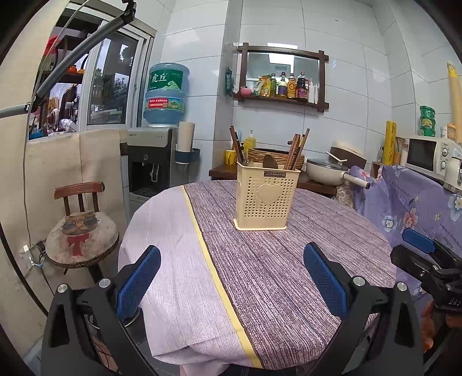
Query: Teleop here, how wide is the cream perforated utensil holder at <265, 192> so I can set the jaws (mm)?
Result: 135 mm
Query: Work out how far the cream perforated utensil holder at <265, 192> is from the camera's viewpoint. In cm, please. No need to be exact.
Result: 39 cm
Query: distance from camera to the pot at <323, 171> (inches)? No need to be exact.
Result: 36 in
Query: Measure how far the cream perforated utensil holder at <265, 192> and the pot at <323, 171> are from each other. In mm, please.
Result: 703 mm
